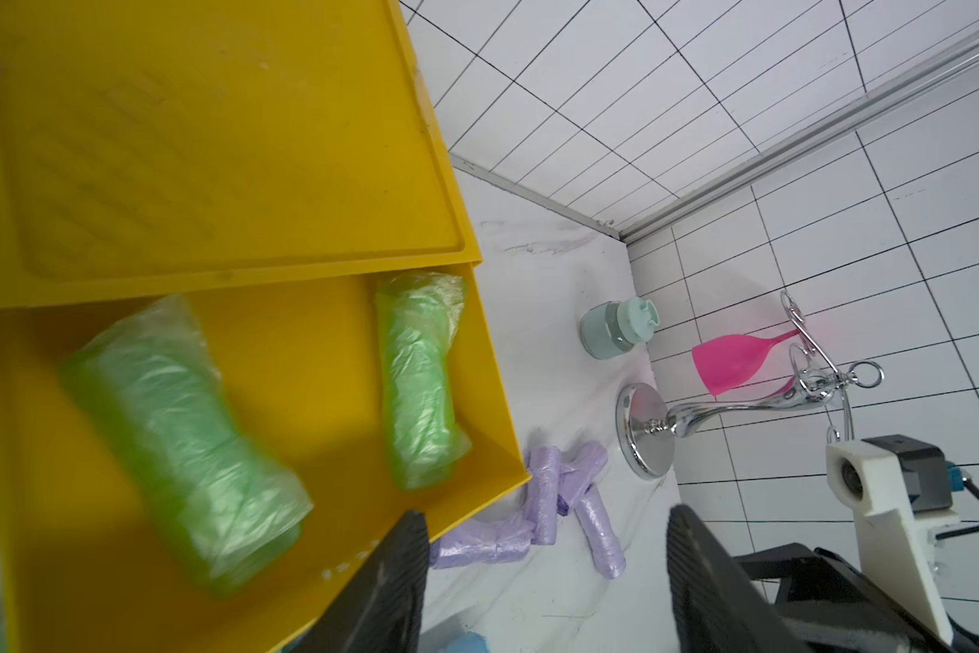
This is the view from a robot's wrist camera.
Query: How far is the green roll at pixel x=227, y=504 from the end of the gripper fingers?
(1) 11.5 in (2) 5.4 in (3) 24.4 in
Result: (2) 5.4 in
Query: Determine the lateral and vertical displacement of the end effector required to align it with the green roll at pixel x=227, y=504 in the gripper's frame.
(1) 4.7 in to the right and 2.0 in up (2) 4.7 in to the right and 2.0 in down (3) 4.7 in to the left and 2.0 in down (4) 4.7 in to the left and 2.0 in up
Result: (3) 4.7 in to the left and 2.0 in down
